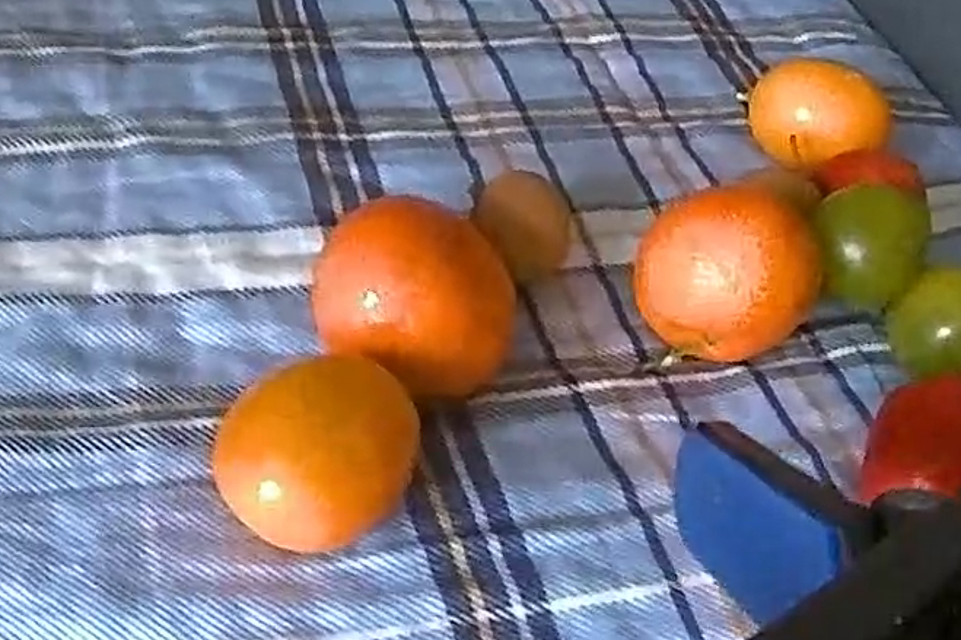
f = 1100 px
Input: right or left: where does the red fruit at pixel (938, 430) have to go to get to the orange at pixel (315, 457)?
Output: left
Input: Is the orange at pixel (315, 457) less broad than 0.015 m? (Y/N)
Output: N
